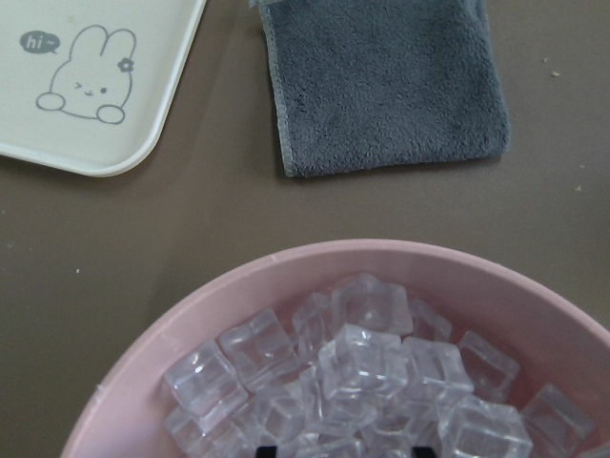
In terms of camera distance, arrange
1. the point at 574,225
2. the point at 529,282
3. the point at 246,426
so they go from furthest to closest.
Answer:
the point at 574,225
the point at 246,426
the point at 529,282

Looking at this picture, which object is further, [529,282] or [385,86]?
[385,86]

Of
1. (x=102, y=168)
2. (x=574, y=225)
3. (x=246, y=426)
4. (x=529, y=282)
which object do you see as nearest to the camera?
(x=529, y=282)

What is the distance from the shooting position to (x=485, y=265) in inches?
6.21

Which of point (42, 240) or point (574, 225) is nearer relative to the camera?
point (574, 225)

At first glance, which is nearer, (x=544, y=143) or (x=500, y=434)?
(x=500, y=434)

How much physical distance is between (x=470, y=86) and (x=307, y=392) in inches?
7.05

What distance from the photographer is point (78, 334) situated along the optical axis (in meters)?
0.245

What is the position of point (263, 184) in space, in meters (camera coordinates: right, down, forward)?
(-0.024, -0.025, 0.253)

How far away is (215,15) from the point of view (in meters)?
0.279

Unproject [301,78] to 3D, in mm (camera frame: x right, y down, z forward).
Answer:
(-3, -86, 254)

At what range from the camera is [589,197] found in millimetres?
235

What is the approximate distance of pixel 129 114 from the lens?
0.268 m

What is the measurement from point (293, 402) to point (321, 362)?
0.020 meters

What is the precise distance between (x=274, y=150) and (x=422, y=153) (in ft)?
0.273

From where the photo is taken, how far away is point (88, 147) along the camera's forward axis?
266 mm

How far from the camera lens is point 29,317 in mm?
249

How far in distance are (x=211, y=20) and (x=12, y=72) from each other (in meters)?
0.133

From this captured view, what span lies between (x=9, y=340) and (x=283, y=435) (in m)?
0.178

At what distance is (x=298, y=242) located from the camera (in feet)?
0.801

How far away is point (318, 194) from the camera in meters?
0.249

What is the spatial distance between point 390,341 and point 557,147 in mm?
156

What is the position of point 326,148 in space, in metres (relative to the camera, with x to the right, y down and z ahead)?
(0.011, -0.043, 0.241)
